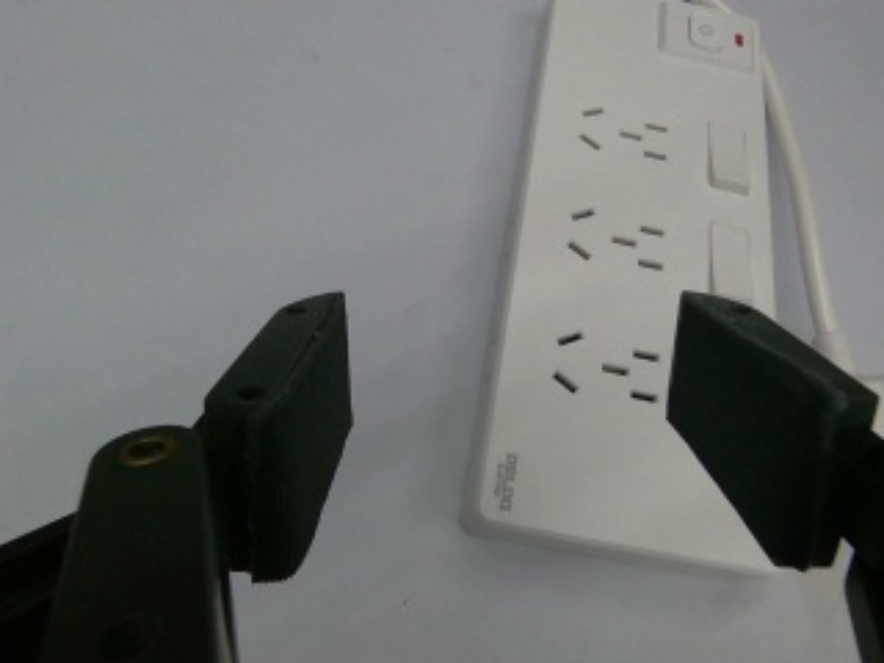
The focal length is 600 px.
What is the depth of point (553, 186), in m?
0.197
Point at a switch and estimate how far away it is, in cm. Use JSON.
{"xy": [727, 136], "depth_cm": 21.2}
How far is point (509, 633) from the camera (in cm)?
16.6
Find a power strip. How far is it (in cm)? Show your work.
Pixel: (642, 227)
Edges: (507, 256), (772, 299)
Size in the image = √((772 - 507)² + (299 - 256)²) = 268 px
Actual size ≈ 8.4 cm
Depth = focal length × actual size / size in the image = 600 × 8.4 / 268 = 18.8 cm
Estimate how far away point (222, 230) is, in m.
0.203
